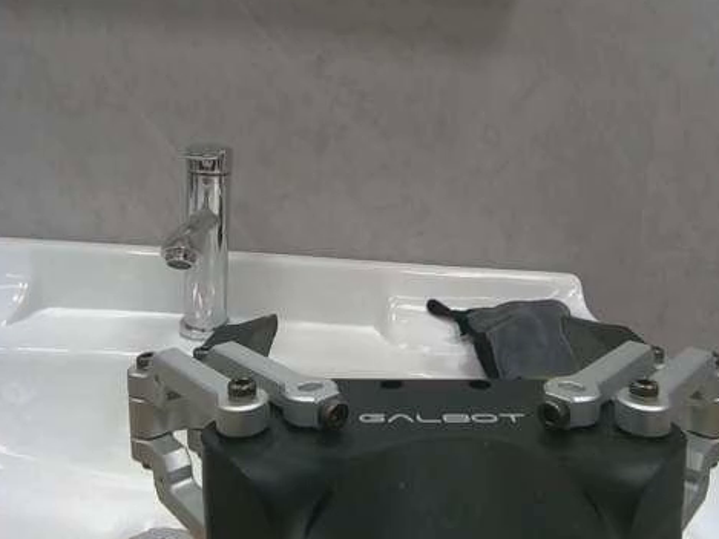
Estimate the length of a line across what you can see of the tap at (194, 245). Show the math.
Real span ≈ 18.9 cm
Endpoints: (193, 339), (197, 144)
Apparent span = √((197 − 193)² + (339 − 144)²) = 195 px
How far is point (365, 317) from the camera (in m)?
0.628
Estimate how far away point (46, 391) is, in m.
0.528
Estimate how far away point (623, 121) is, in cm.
63.2
